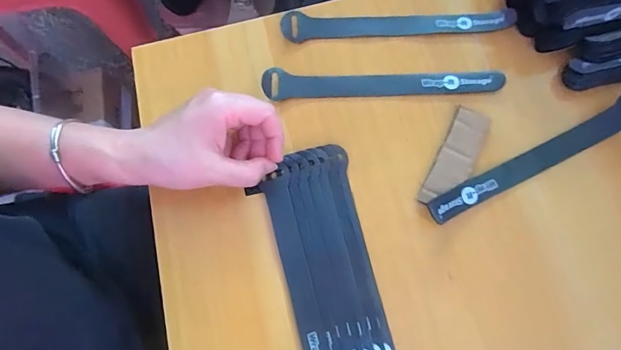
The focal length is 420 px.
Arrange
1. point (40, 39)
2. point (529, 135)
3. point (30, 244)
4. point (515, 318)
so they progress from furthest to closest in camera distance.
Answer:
point (40, 39) > point (529, 135) > point (515, 318) > point (30, 244)

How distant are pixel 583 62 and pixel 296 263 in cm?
28.5

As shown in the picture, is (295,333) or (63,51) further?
(63,51)

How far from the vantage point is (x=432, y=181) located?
0.323 meters

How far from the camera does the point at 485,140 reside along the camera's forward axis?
33.6 centimetres

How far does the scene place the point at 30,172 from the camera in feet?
0.977

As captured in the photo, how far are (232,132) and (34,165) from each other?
14.2 cm

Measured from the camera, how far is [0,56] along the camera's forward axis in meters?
0.742

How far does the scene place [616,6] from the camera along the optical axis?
1.089ft

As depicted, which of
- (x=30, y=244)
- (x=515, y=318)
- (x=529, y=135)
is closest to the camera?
(x=30, y=244)

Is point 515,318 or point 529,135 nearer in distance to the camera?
point 515,318

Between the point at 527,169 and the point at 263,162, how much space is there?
210 millimetres

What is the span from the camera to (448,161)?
1.080ft

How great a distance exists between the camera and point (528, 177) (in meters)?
0.332

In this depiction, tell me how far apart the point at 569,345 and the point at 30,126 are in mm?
414

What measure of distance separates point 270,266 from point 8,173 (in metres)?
0.199

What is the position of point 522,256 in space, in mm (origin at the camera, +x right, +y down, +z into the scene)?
(162, 62, 318)

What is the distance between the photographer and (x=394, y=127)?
343mm

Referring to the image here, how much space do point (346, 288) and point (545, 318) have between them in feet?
0.485

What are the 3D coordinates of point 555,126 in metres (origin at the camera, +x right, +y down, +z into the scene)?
(0.202, -0.040, 0.345)

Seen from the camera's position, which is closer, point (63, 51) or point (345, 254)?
point (345, 254)

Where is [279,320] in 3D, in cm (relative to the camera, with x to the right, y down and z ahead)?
(-2.3, 11.1, 32.0)

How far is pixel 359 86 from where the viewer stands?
356 millimetres
